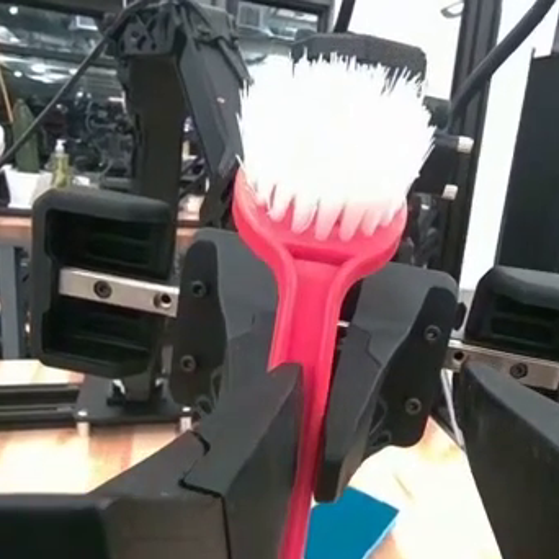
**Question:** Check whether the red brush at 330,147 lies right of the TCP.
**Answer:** No

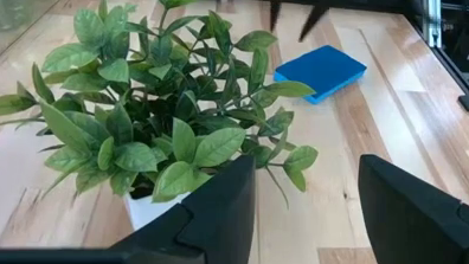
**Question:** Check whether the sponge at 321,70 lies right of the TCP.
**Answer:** Yes

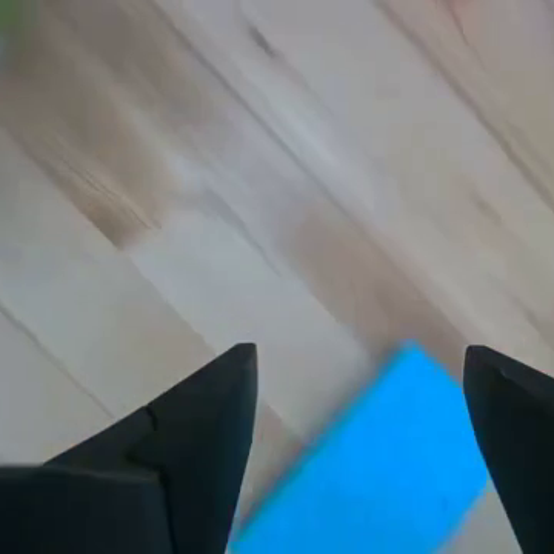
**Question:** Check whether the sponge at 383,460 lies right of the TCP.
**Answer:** Yes

